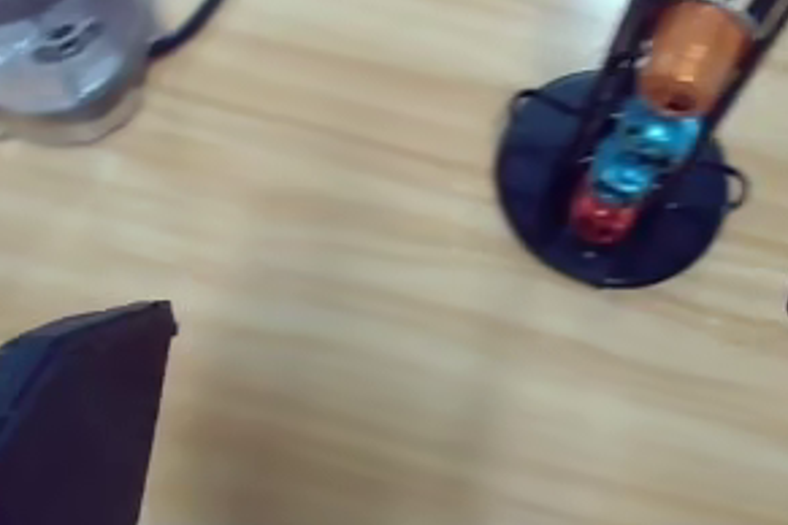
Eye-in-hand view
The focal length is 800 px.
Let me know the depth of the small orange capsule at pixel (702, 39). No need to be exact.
24cm from the camera.
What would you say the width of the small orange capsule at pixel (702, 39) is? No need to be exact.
I'd estimate 3cm.
